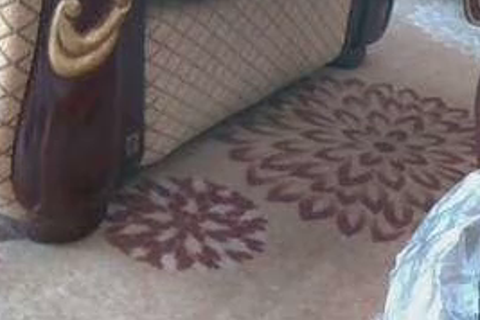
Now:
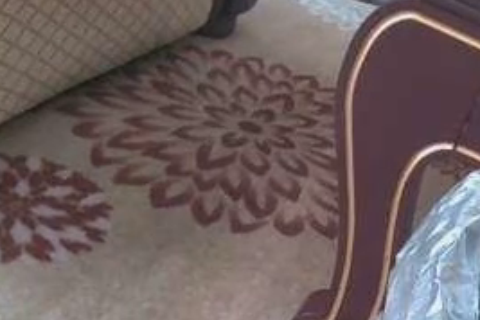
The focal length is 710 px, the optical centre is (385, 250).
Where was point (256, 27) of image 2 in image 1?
[384, 56]
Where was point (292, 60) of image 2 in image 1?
[418, 84]
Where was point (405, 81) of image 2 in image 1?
out of view
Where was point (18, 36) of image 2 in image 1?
[188, 73]
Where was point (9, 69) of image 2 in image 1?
[180, 102]
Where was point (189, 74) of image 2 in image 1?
[326, 102]
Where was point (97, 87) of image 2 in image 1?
[248, 117]
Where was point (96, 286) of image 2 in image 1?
[258, 290]
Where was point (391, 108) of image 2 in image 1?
out of view
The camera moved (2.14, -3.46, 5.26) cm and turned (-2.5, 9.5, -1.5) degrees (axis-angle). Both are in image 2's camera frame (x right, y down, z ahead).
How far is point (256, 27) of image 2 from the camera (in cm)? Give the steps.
Match in image 1: (384, 56)
Lens distortion: small
With the camera's turn undone = (384, 56) rotated by (2.5, -9.5, 1.5) degrees = (270, 18)
Parallax in x = 270 − 256 = 14 px
Pixels from centre = 270 − 385 = -115 px
Depth = (focal length × move right − pixels from centre × move ahead) / parallax = (710 × 2.14 − (-115) × 5.26) / 14 = (1519.4 − (-604.9)) / 14 = 2124.3 / 14 = 151.7 cm
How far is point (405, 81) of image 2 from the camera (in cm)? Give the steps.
Match in image 1: out of view, so can't triangulate
Estimated depth ≈ 60.9 cm
